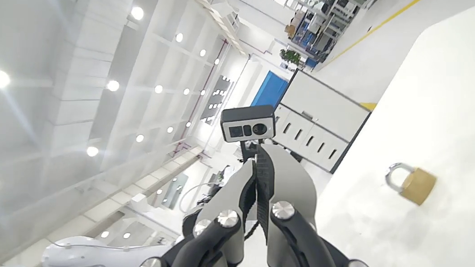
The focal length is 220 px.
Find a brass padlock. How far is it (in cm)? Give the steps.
Location: (417, 185)
Edges: (401, 195), (416, 167)
Size in pixels = sqrt((416 - 401)^2 + (195 - 167)^2) = 32 px
Actual size ≈ 3.9 cm
Distance from the camera = focal length * actual size / size in pixels = 220 * 3.9 / 32 = 26.8 cm
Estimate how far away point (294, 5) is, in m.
5.406
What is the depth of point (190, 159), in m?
6.207
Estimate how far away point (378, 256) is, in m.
0.300
